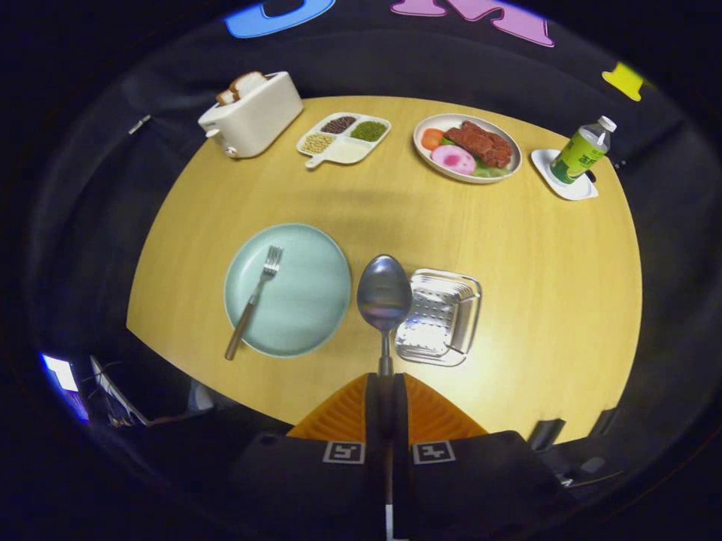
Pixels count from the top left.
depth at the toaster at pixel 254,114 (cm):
35.7
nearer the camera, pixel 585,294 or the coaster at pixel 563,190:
pixel 585,294
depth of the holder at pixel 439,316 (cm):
30.1
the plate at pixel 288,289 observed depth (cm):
35.5
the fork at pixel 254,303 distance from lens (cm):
35.3
